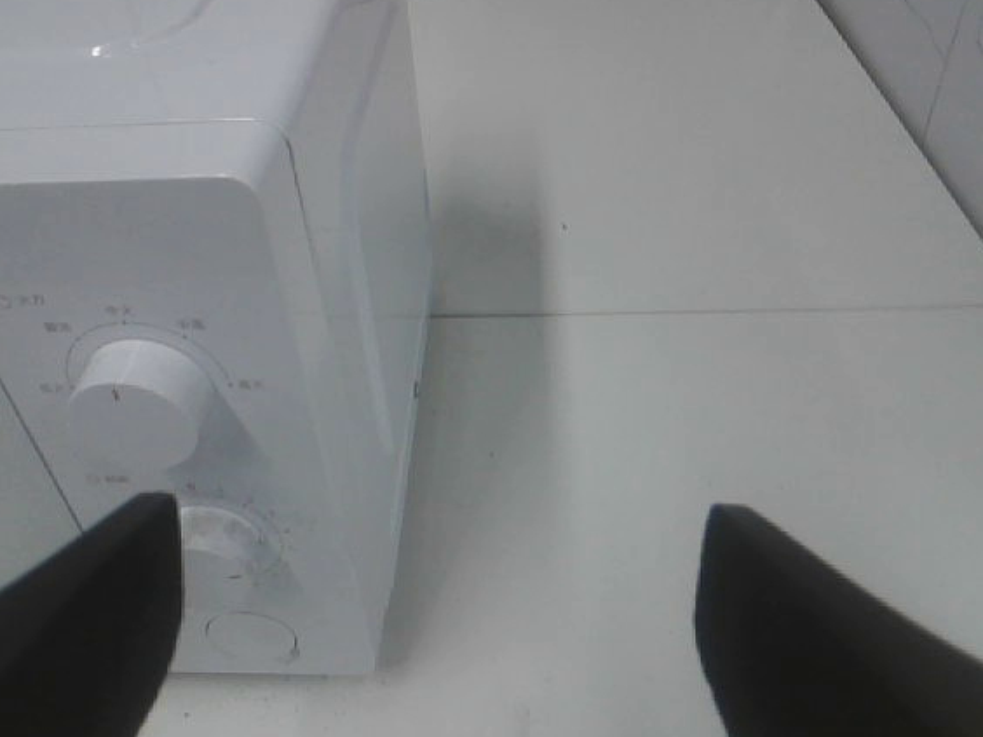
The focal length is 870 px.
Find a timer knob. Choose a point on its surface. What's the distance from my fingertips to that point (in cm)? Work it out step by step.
Where the fingertips would meet: at (448, 559), depth ~ 12.0 cm
Timer knob: at (142, 398), depth ~ 23.5 cm
Ahead = object depth - fingertip depth = 23.5 - 12.0 = 11.5 cm
Right of the fingertips ~ -8.2 cm
Down from the fingertips ~ -1.4 cm
Straight-line distance = sqrt(ahead**2 + right**2 + down**2) = sqrt(11.5**2 + (-8.2)**2 + (-1.4)**2) = 14.2 cm
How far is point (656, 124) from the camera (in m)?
0.704
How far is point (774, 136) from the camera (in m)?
0.675
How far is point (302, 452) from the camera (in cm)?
26.9
